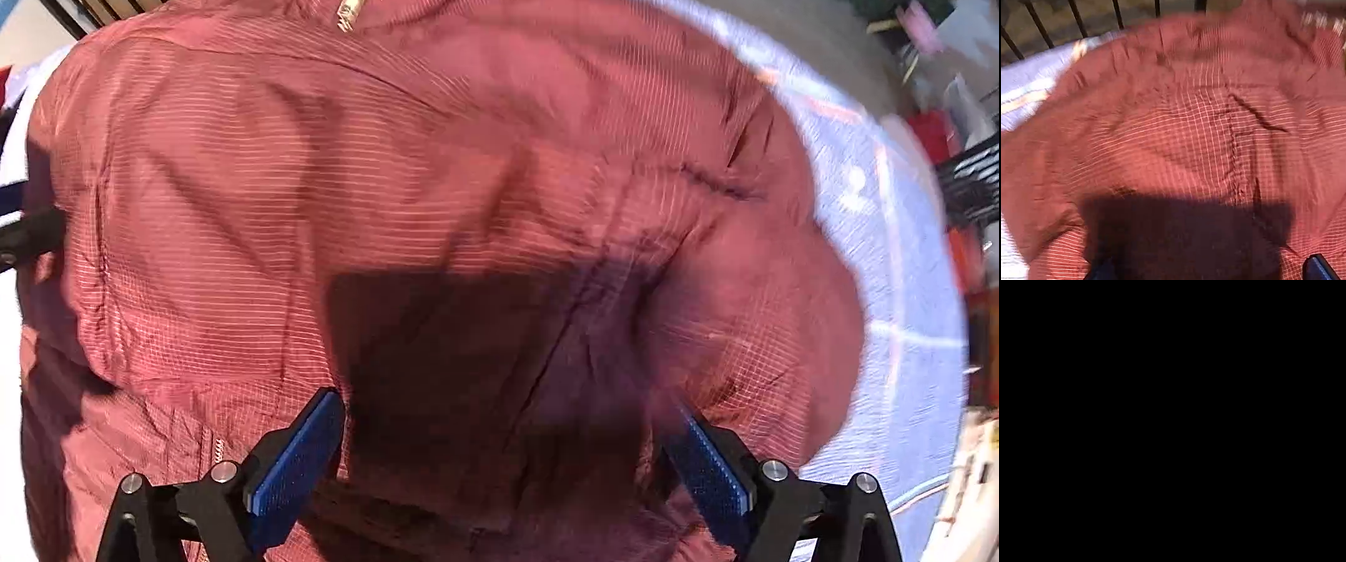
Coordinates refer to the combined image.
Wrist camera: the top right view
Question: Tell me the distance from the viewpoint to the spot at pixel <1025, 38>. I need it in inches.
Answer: Approximately 36.8 in

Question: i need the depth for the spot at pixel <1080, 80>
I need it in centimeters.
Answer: Approximately 16.3 cm

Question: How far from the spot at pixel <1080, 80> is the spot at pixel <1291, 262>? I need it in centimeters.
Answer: Approximately 16.7 cm

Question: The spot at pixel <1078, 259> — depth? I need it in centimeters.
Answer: Approximately 11.8 cm

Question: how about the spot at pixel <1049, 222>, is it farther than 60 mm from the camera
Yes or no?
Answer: Yes

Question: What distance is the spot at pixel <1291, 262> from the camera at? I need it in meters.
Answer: Approximately 0.104 m

